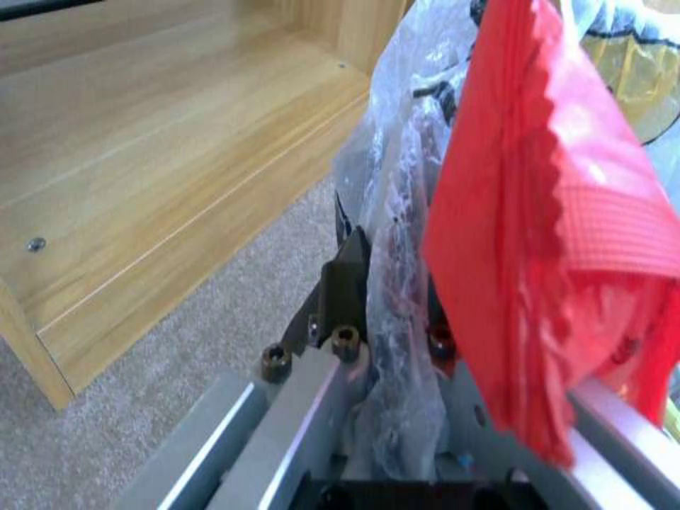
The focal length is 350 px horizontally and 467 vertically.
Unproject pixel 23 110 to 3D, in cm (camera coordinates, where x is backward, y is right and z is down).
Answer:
(-39.2, -36.6, -12.7)

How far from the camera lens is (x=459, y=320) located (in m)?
0.087

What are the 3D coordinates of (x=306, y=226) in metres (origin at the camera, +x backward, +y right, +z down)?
(-0.522, -0.051, -0.035)

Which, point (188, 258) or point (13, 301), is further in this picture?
point (188, 258)

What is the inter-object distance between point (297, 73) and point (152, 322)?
36.5cm

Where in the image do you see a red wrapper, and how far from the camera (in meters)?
[552,247], 0.068 meters

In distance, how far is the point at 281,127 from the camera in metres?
0.482

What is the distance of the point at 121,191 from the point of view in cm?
36.0

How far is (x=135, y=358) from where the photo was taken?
0.363m

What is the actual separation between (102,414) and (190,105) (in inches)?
11.83

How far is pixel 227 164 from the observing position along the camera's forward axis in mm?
419

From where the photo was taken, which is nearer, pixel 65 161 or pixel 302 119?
pixel 65 161

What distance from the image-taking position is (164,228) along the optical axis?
0.350m

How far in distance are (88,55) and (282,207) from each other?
31.1cm

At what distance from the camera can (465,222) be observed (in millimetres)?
85

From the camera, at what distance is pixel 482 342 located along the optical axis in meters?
0.080

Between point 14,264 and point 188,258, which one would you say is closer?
point 14,264

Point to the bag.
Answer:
(397, 212)

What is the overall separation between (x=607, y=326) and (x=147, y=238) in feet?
1.199
